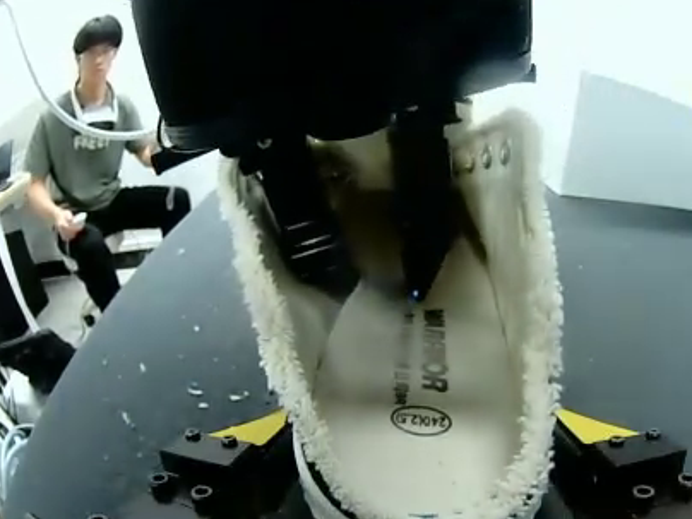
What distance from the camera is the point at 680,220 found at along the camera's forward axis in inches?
11.28

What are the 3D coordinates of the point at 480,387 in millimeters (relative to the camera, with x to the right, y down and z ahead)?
(40, 40, 101)

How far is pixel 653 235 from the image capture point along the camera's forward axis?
24.9 cm

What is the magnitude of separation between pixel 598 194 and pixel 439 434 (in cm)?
37.3

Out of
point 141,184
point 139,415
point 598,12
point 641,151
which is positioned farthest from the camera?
point 141,184

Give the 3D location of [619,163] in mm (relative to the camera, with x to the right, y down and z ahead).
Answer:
(293, -116, 308)

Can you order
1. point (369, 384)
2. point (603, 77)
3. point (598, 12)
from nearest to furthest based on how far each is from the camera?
point (369, 384) → point (603, 77) → point (598, 12)

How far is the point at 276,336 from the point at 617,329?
0.567 feet

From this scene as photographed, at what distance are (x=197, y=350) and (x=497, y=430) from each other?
140 millimetres

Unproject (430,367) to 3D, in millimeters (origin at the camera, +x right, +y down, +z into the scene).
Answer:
(27, 35, 112)

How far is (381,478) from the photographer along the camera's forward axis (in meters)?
0.076

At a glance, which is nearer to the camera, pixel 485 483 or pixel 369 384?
pixel 485 483

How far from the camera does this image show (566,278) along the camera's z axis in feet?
0.647

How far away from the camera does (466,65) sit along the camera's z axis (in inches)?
2.57

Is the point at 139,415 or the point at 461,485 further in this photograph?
the point at 139,415

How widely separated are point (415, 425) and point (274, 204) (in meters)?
0.088

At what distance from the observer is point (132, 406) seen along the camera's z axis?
134 mm

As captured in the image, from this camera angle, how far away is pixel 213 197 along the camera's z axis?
0.370 metres

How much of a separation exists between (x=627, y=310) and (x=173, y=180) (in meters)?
1.798

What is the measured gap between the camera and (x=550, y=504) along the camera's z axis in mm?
83

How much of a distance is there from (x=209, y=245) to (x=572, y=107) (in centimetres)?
35.6

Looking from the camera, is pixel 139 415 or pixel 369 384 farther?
pixel 139 415

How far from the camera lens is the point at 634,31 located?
3.260 feet
